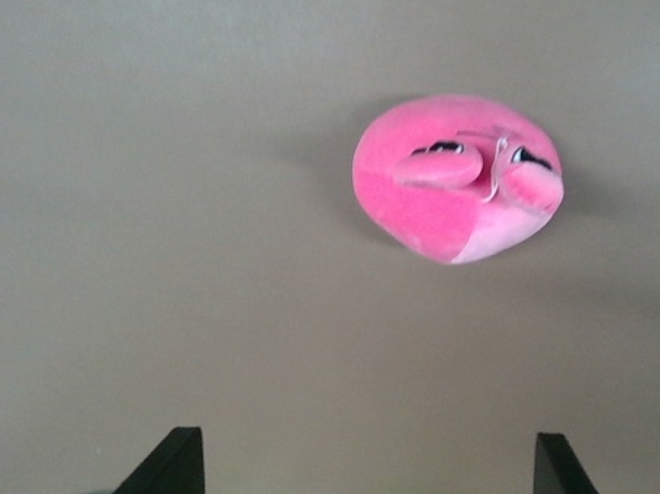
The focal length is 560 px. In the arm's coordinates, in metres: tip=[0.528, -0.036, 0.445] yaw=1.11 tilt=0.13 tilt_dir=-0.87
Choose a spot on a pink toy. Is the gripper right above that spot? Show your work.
Pink toy: pixel (451, 176)
Going straight down, the gripper lands at: (413, 245)
Error right in the image ≈ 0.031 m
Error up in the image ≈ 0.067 m
Image right, in the arm's axes = (cos(yaw), sin(yaw)) = (cos(1.11), sin(1.11)) = (0.445, 0.896)
Image up, in the arm's axes = (-sin(yaw), cos(yaw)) = (-0.896, 0.445)
Move = error right × image right + error up × image up = 0.031 × (0.445, 0.896) + 0.067 × (-0.896, 0.445) = (-0.046, 0.058) m
New position = tip + move = (0.528, -0.036) + (-0.046, 0.058) = (0.482, 0.022) m
Length of the move = √((-0.046)² + 0.058²) = 0.074 m
Lined up (within 0.02 m)? 0.074 ≥ 0.02, so no
